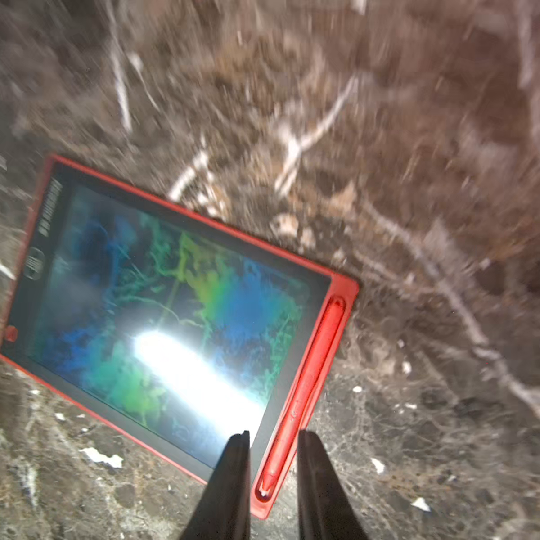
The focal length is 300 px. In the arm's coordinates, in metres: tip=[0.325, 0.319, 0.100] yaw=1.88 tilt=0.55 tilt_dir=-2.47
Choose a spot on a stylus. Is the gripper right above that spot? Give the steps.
Stylus: pixel (308, 379)
Going straight down, the gripper lands at: (299, 380)
Gap right in the image ≈ 0.004 m
Gap up in the image ≈ 0.001 m
Image right, in the arm's axes = (cos(yaw), sin(yaw)) = (cos(1.88), sin(1.88)) = (-0.304, 0.953)
Image up, in the arm's axes = (-sin(yaw), cos(yaw)) = (-0.953, -0.304)
Move = gap right × image right + gap up × image up = 0.004 × (-0.304, 0.953) + 0.001 × (-0.953, -0.304) = (-0.002, 0.004) m
New position = tip + move = (0.325, 0.319) + (-0.002, 0.004) = (0.323, 0.323) m
Distance to move = √((-0.002)² + 0.004²) = 0.004 m
Lined up (within 0.02 m)? 0.004 < 0.02, so yes
